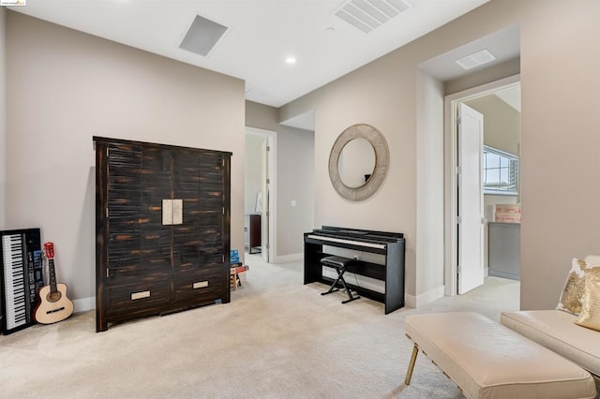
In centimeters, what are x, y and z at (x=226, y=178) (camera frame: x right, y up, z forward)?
(-85, 24, 335)

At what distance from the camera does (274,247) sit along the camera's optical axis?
5.59 metres

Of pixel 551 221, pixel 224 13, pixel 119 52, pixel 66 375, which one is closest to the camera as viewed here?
pixel 66 375

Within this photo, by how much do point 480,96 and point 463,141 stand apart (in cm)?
57

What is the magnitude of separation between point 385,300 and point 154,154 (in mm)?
2820

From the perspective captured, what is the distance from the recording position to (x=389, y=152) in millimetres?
3545

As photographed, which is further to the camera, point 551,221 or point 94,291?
point 94,291

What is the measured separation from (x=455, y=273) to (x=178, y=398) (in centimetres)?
336

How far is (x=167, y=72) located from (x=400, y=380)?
13.3ft

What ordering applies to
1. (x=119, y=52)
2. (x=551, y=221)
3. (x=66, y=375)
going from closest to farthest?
(x=66, y=375) < (x=551, y=221) < (x=119, y=52)

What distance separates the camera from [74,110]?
307 cm

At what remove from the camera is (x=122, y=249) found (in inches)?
108

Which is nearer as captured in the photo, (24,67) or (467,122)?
(24,67)

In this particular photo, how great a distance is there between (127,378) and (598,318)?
284 cm

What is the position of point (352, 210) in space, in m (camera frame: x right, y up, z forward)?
(0.73, -0.15, 3.98)

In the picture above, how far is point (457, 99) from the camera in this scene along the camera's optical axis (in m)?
3.61

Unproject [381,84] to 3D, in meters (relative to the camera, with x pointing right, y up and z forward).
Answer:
(1.02, 1.44, 3.64)

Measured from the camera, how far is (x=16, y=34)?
2.80m

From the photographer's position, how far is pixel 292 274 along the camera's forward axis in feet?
15.5

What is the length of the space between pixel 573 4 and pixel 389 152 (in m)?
1.89

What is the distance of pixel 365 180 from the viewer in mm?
3840

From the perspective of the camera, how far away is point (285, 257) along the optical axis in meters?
5.69

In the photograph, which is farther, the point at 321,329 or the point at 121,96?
the point at 121,96
